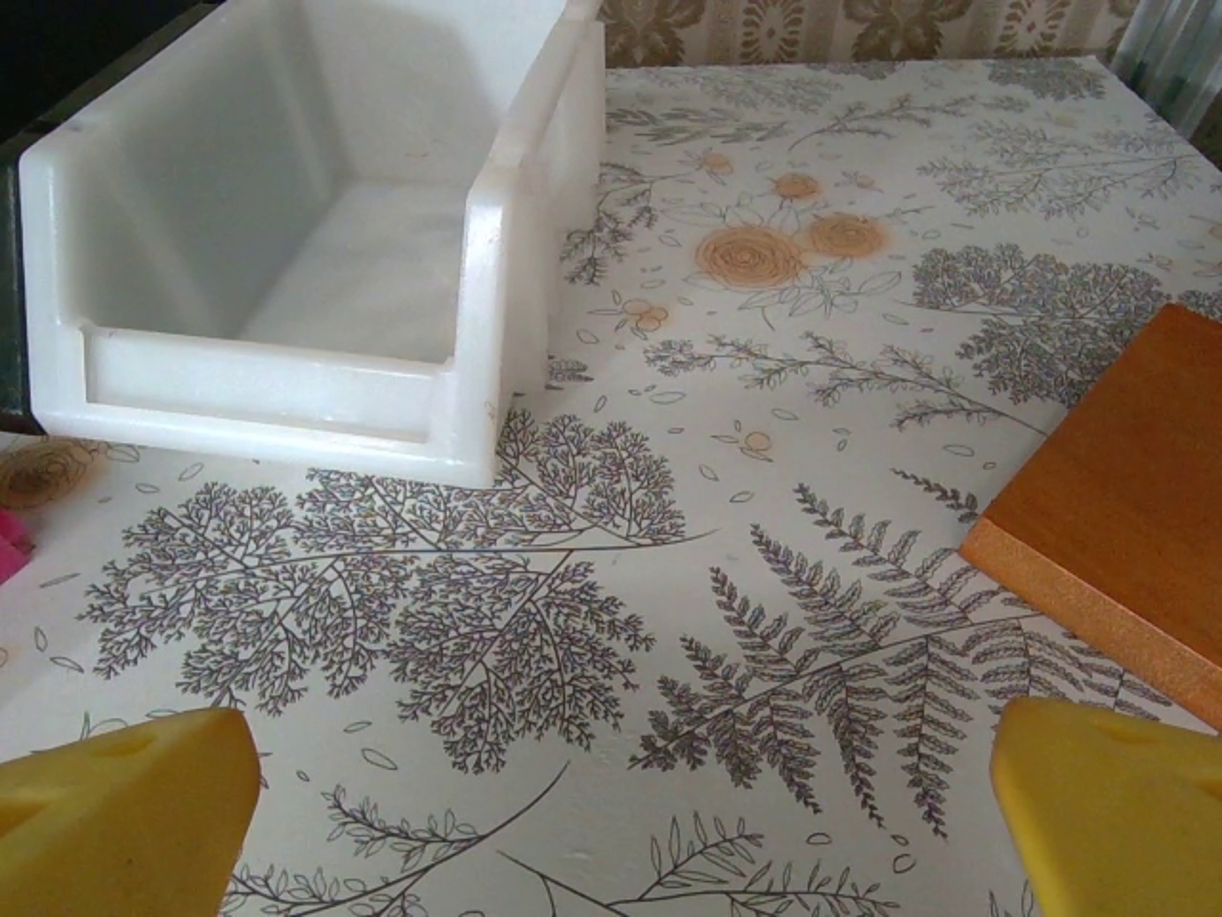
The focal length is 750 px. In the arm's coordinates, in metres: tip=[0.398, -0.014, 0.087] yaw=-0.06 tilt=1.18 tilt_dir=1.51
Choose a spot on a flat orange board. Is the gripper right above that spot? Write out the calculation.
Flat orange board: at (1125, 495)
Spot straight below the gripper: (629, 885)
Error right in the picture ≈ 0.127 m
Error up in the picture ≈ 0.080 m
Picture right, in the arm's axes = (cos(yaw), sin(yaw)) = (cos(-0.06), sin(-0.06)) = (0.998, -0.060)
Picture up, in the arm's axes = (-sin(yaw), cos(yaw)) = (0.060, 0.998)
Move = error right × picture right + error up × picture up = 0.127 × (0.998, -0.060) + 0.080 × (0.060, 0.998) = (0.132, 0.072) m
Target = tip + move = (0.398, -0.014) + (0.132, 0.072) = (0.530, 0.058) m
Length of the move = √(0.132² + 0.072²) = 0.150 m
Lined up (within 0.02 m)? 0.150 ≥ 0.02, so no
